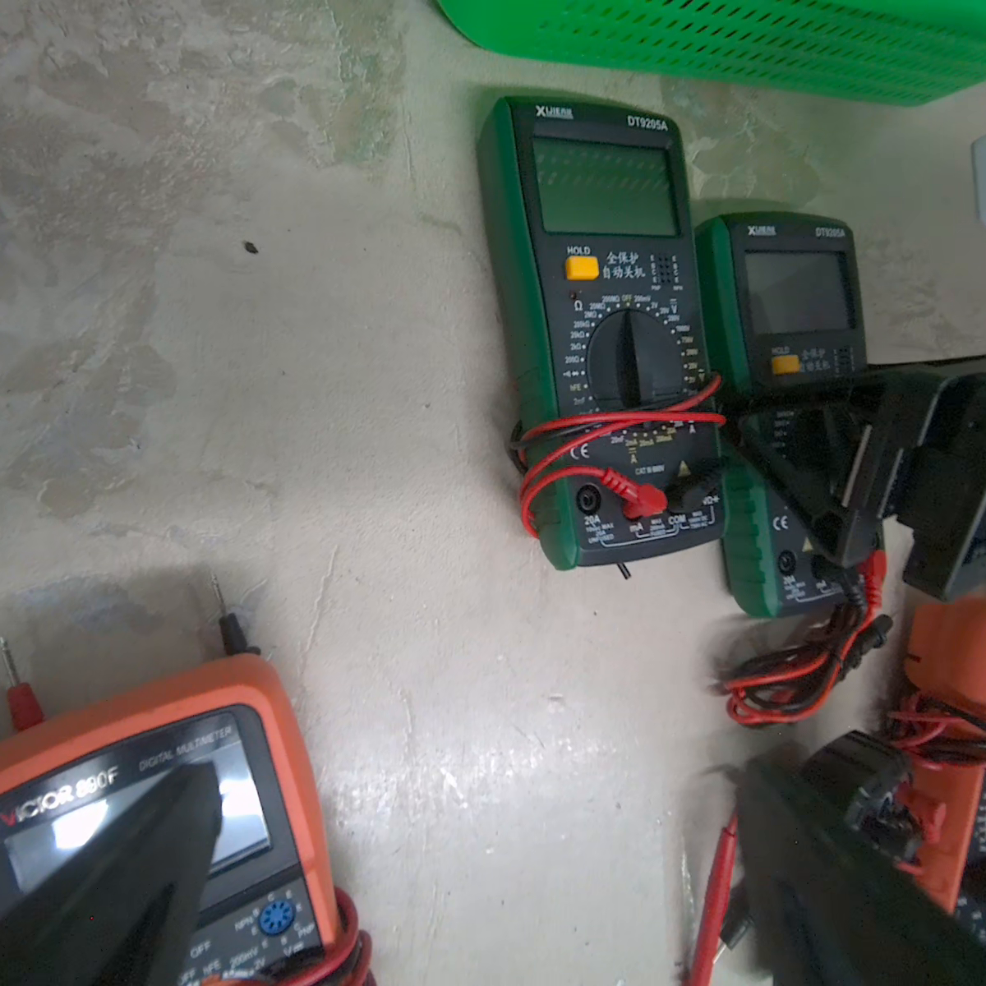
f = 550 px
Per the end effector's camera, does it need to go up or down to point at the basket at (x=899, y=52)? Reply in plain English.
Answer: Looks like up.
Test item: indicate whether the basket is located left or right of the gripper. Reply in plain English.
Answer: Right, no doubt.
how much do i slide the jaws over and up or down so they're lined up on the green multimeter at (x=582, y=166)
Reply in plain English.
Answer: 1.4 inches right and 3.7 inches up.
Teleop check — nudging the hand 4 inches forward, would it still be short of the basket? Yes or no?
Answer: Yes.
